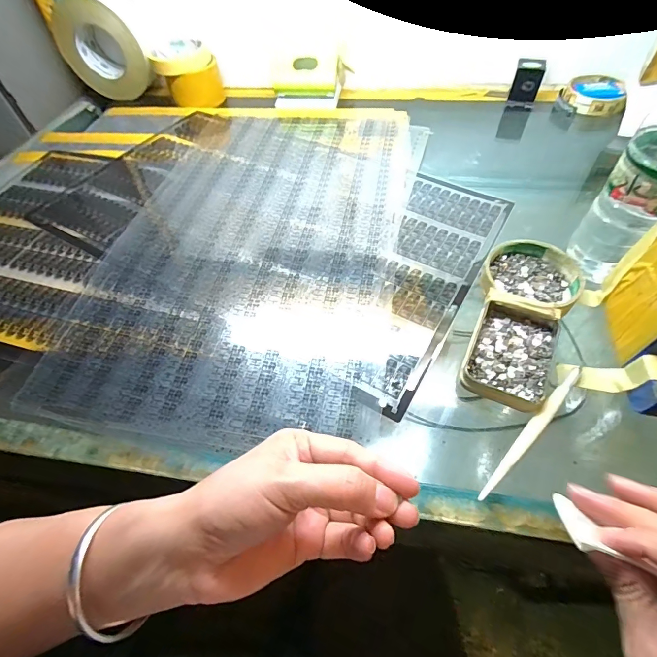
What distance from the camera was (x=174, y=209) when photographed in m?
0.441

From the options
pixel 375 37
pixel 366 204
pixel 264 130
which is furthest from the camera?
pixel 375 37

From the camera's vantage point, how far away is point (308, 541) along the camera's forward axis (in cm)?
20.4

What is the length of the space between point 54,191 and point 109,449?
0.386 metres

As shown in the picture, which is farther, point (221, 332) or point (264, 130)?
point (264, 130)

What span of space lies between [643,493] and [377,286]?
233mm

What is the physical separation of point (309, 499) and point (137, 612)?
0.370 ft

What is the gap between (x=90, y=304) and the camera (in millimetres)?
363

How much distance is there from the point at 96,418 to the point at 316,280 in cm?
22.3

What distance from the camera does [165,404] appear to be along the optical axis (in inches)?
11.86

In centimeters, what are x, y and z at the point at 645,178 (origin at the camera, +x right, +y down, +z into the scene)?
(23.4, -11.0, 27.1)

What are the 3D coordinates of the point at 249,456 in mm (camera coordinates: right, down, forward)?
(-43, 70, 201)

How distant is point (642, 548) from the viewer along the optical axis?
0.574 ft

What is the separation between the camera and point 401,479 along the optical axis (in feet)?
0.622

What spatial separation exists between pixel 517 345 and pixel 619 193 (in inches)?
5.60

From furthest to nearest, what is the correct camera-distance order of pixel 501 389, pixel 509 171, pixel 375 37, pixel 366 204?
pixel 375 37 > pixel 509 171 > pixel 366 204 > pixel 501 389

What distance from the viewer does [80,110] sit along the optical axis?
655 mm

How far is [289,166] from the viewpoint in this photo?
48.0 cm

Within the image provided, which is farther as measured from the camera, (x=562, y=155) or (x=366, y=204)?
(x=562, y=155)

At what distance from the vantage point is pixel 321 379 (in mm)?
302

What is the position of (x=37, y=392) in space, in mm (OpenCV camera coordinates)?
(-253, 55, 319)

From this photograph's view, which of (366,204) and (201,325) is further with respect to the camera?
(366,204)

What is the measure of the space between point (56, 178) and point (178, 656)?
1.937 feet
